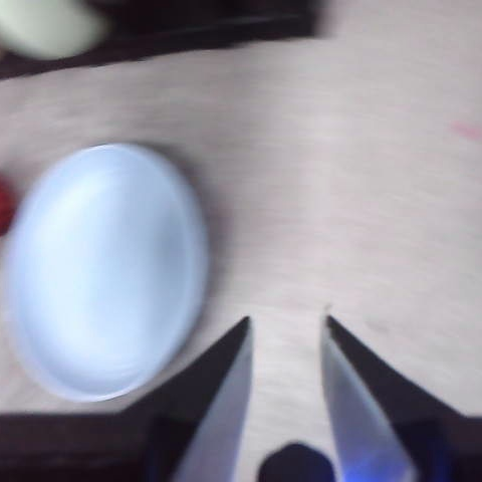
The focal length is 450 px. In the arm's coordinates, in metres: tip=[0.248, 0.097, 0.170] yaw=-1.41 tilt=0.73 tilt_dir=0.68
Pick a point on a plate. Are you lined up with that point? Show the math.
Plate: pixel (106, 266)
Where the gripper would land if lowered straight down: (393, 342)
Error right in the image: about -0.237 m
Error up in the image: about 0.062 m
Image right, in the arm's axes = (cos(yaw), sin(yaw)) = (cos(-1.41), sin(-1.41)) = (0.160, -0.987)
Image up, in the arm's axes = (-sin(yaw), cos(yaw)) = (0.987, 0.160)
Move = error right * image right + error up * image up = -0.237 * (0.160, -0.987) + 0.062 * (0.987, 0.160) = (0.023, 0.244) m
Goal = tip + move = (0.248, 0.097) + (0.023, 0.244) = (0.271, 0.341) m
Length of the move = sqrt(0.023^2 + 0.244^2) = 0.245 m
Lined up (within 0.02 m)? 0.245 >= 0.02, so no
